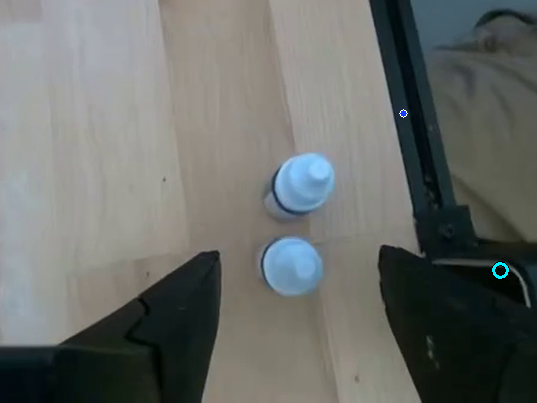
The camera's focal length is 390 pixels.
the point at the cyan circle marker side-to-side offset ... right: 2.4 in
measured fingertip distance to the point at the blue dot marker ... 3.6 in
